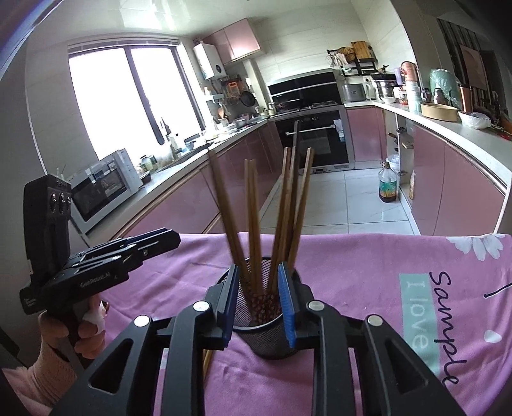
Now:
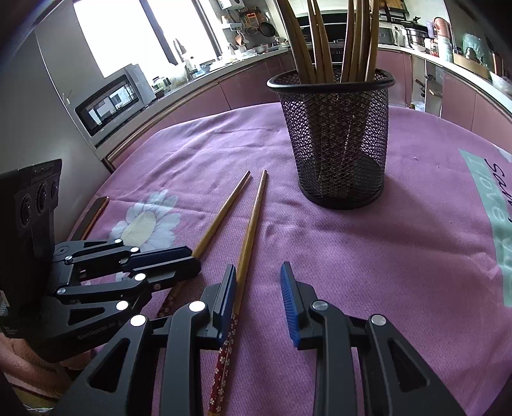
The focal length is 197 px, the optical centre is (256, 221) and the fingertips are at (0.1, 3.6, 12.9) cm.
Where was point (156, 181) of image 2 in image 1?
[147, 305]
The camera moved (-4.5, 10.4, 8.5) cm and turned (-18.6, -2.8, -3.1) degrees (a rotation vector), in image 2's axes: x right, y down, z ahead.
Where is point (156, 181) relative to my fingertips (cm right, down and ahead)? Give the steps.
Same point in image 1: (147, 305)
Lens distortion: too large to triangulate
Depth ≈ 27.4 cm
Right of the camera ≈ -15.6 cm
Down from the camera ≈ -6.1 cm
Offset = (right, down, depth) − fingertips = (-15.6, -6.1, 27.4) − (0.1, 3.6, 12.9) = (-15.7, -9.7, 14.5) cm
Between the fingers? no
